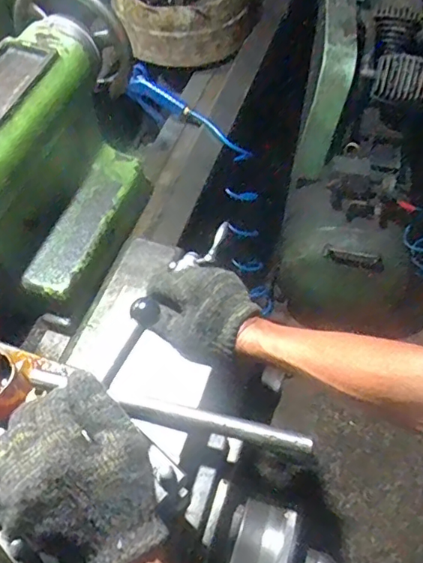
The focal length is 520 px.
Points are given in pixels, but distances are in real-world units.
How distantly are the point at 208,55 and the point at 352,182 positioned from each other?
0.447 m

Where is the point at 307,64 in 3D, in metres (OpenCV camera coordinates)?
(0.246, -0.562, 1.379)

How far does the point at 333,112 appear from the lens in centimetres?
129.8

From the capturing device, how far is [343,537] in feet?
4.462

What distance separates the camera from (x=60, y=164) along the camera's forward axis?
77.0 centimetres

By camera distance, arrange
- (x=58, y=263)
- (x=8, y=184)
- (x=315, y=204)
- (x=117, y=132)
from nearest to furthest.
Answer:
(x=8, y=184) < (x=58, y=263) < (x=117, y=132) < (x=315, y=204)

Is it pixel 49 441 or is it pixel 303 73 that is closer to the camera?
pixel 49 441

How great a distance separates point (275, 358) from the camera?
50.8 cm

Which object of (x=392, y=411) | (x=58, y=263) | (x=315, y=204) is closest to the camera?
(x=392, y=411)

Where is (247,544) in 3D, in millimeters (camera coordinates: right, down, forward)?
(38, 278, 546)

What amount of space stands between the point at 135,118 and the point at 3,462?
2.643 feet

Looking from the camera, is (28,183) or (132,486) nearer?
(132,486)

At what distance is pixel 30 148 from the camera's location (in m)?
0.680

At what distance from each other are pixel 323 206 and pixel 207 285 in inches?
34.53

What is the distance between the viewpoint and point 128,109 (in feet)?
3.336

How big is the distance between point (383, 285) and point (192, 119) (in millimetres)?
679

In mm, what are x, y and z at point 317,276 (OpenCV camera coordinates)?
(286, -14, 1428)

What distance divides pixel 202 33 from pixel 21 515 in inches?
40.26

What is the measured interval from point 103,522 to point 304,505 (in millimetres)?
1227

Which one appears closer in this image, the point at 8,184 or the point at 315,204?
the point at 8,184

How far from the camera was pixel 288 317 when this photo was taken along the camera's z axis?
5.405ft

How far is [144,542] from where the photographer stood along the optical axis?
33.3 centimetres

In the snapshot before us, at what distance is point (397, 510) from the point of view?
4.543 feet
